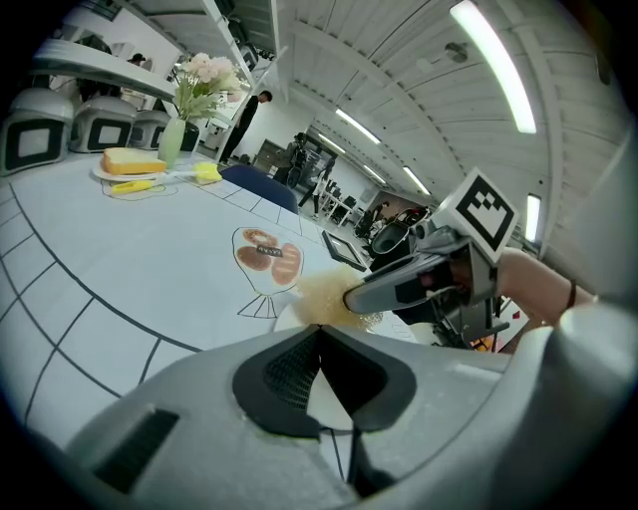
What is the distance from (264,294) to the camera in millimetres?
167

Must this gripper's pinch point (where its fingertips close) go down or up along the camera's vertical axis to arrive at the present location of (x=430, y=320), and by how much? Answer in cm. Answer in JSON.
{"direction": "down", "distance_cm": 3.5}

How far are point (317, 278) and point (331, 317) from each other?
0.151 ft

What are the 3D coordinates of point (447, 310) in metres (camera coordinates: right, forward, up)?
(0.140, 0.130, -0.065)

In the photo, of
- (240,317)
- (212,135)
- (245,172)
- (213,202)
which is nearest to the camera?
(240,317)

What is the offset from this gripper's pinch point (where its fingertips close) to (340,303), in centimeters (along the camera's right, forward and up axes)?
(1.5, 4.9, -0.4)

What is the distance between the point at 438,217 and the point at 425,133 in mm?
3489

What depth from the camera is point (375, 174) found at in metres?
4.11

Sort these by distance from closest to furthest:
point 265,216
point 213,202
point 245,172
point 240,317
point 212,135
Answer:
point 240,317 → point 213,202 → point 265,216 → point 245,172 → point 212,135

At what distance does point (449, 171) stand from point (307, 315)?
4.17 meters

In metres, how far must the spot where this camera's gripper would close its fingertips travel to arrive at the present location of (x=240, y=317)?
0.09

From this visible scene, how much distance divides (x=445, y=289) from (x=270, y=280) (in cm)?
19.7

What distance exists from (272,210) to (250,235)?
0.19 m

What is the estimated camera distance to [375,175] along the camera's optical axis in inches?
162.88

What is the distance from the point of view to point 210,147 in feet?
10.77

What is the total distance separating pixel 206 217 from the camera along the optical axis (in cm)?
21.3

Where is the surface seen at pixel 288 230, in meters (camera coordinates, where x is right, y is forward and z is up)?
(-0.076, 0.362, 0.051)

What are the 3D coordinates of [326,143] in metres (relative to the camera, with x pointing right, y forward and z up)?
(0.208, 3.945, 3.227)

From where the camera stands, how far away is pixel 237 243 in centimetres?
21.3

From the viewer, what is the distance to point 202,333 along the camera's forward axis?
9.4cm

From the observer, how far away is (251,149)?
3.75 metres

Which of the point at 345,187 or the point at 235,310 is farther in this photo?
the point at 345,187

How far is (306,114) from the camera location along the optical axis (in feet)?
11.29

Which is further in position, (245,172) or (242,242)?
(245,172)

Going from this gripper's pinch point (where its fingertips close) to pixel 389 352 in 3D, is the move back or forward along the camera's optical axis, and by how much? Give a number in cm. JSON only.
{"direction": "back", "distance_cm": 4.8}

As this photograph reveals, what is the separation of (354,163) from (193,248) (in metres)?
4.79

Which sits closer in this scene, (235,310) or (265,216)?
(235,310)
